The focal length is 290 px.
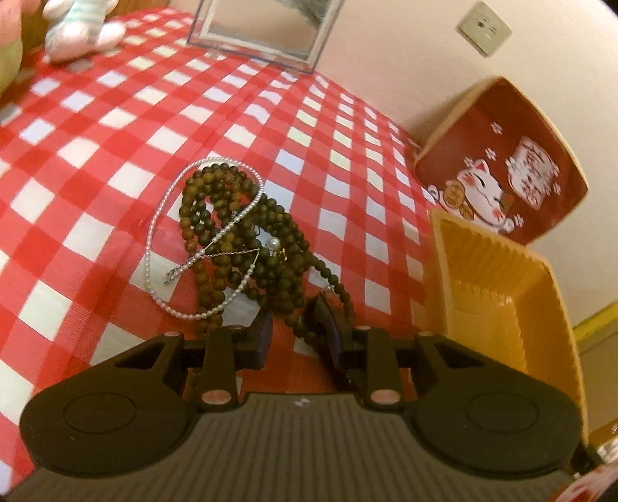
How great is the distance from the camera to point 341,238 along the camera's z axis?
0.249 m

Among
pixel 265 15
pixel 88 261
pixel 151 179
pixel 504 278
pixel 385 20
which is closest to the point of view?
pixel 88 261

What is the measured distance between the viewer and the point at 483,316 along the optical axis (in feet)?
0.871

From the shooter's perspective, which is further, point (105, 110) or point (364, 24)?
point (364, 24)

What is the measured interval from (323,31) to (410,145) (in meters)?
0.255

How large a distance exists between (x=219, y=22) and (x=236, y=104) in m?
0.163

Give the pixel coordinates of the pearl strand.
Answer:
(200,254)

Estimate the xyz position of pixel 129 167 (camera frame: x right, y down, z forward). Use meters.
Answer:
(-0.126, -0.056, 0.178)

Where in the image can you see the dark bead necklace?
[247,240]

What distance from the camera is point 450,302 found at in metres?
0.185

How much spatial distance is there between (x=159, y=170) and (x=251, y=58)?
0.965 ft

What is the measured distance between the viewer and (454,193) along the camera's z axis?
1.262 ft

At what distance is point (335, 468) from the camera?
1.54 inches

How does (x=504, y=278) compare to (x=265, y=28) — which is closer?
(x=504, y=278)

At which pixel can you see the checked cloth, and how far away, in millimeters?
(96,127), 178 millimeters

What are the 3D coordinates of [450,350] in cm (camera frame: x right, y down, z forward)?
(4.7, 3.4, 7.8)

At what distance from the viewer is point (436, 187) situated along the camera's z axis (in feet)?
1.299

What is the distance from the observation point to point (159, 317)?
142 millimetres

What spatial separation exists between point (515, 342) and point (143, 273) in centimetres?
37.4

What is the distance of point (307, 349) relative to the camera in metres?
0.179
